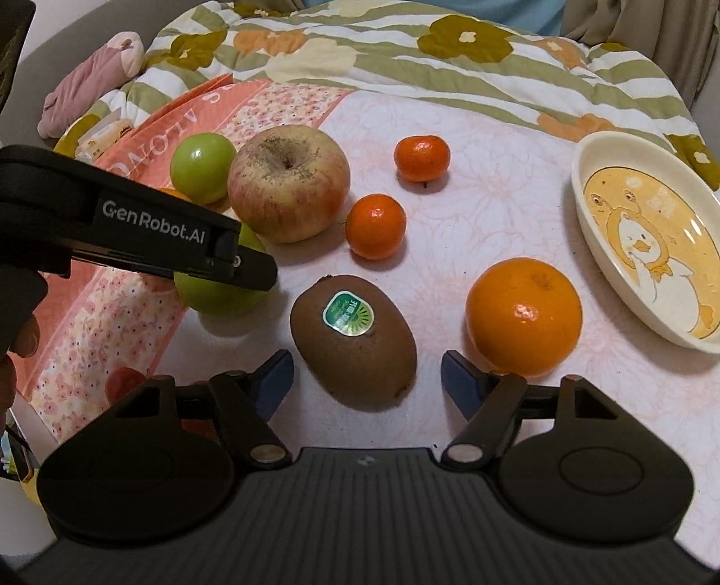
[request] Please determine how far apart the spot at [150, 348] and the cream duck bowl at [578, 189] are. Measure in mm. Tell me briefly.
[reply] I'd say 289 millimetres.
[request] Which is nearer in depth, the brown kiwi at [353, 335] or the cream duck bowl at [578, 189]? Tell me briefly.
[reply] The nearer one is the brown kiwi.
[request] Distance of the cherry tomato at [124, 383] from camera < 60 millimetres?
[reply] No
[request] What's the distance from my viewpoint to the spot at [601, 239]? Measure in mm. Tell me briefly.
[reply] Estimated at 153 millimetres.
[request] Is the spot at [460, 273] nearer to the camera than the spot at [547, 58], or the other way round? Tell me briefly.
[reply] Closer: the spot at [460, 273]
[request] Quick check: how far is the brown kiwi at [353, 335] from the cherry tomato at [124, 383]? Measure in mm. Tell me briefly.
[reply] It's about 133 millimetres.
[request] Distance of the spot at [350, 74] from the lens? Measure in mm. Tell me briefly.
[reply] Its depth is about 663 millimetres.
